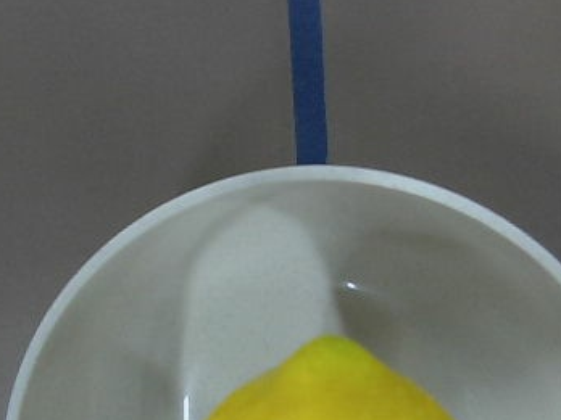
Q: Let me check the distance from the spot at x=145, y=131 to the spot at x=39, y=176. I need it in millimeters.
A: roughly 38 mm
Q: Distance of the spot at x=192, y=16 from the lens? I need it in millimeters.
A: roughly 237 mm
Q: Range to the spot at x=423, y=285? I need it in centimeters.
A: roughly 23.2 cm
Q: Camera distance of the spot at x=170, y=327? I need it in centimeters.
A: roughly 22.2 cm
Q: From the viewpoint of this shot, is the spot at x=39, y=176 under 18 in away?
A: yep
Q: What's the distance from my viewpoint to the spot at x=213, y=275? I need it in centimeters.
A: roughly 22.2 cm
